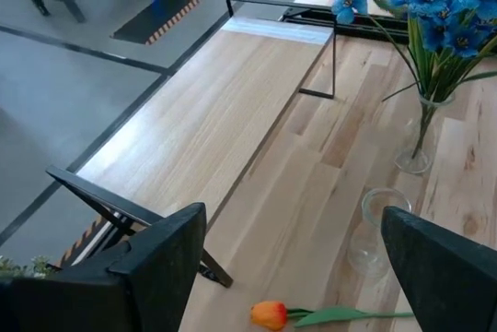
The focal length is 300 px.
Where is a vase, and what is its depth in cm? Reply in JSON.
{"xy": [415, 150], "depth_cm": 48.6}
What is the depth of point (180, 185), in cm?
33.3
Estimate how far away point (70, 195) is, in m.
1.653
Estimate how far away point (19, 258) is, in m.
1.464
